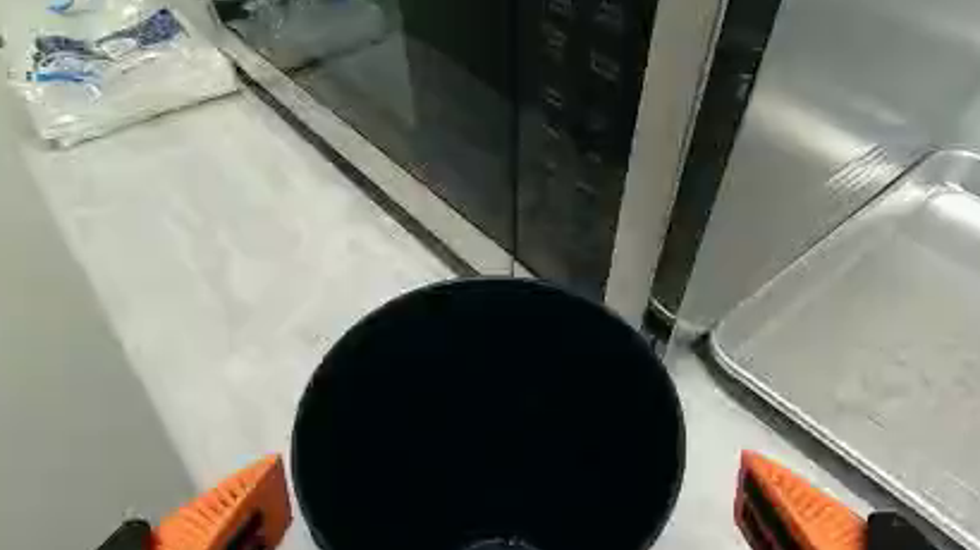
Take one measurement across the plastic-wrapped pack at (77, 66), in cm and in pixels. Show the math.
Actual size ≈ 15.5 cm
Edges: (14, 88), (186, 31)
Apparent size = √((186 − 14)² + (88 − 31)²) = 181 px
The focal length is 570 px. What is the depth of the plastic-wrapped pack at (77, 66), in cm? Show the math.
Distance from the camera = focal length × actual size / apparent size = 570 × 15.5 / 181 = 48.8 cm
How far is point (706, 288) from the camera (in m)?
0.28
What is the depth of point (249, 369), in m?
0.35
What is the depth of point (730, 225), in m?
0.25
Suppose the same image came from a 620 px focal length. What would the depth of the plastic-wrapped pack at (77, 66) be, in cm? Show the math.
Distance from the camera = focal length × actual size / apparent size = 620 × 15.5 / 181 = 53.1 cm
